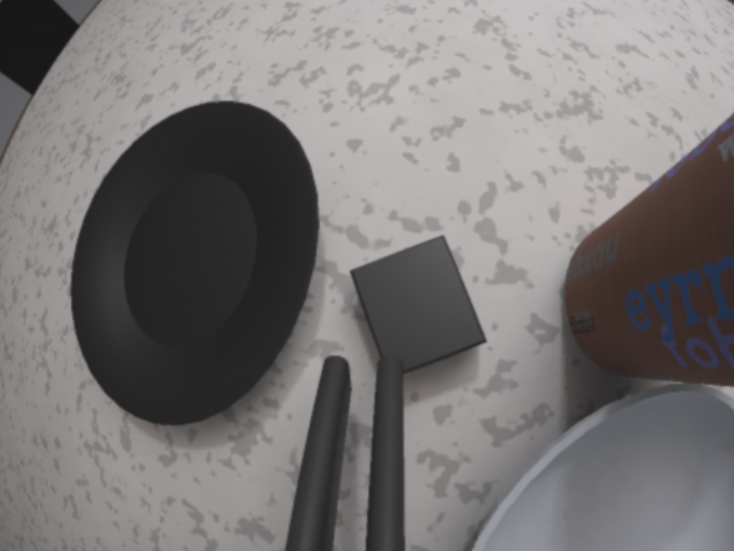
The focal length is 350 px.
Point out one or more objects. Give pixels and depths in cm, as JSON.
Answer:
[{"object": "block", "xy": [418, 305], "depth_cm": 11.6}, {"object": "can", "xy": [731, 249], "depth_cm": 3.6}, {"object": "bowl", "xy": [619, 526], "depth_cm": 9.6}, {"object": "plate", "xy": [196, 261], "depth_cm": 15.5}]

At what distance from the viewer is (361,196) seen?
0.150 meters

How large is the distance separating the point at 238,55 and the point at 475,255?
0.194 m

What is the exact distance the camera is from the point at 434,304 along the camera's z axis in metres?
0.115

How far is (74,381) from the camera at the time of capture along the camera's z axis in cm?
16.4

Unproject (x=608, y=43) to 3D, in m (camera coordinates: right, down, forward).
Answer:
(0.146, -0.148, 0.147)

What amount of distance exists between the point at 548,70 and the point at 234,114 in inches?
6.47

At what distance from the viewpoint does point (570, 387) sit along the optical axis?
11.9 centimetres

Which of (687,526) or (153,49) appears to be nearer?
(687,526)

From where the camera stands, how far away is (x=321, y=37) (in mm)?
178

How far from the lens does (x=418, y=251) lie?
0.119 metres

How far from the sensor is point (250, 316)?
13.8 cm

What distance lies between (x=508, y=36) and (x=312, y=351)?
0.198 metres

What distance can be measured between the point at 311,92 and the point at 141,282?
134 millimetres

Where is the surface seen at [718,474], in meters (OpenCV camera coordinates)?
(0.153, 0.086, 0.078)

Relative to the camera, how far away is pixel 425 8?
17.2cm

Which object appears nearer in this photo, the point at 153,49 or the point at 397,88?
the point at 397,88

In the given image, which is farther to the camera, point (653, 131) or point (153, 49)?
point (153, 49)
